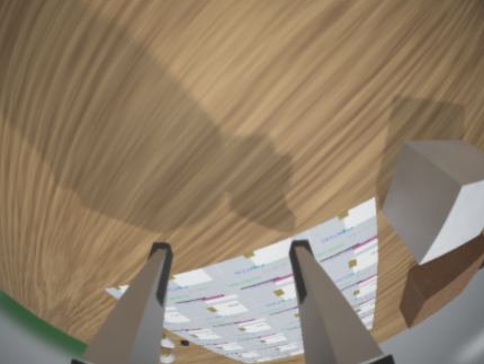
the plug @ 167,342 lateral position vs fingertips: left: 2.7 in
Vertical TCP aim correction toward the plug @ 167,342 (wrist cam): down
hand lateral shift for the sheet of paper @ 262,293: right: 1.0 in
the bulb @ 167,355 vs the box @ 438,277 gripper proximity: the box
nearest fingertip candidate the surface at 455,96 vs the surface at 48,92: the surface at 48,92
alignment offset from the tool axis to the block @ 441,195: right: 3.4 in, up: 1.8 in
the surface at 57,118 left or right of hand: left
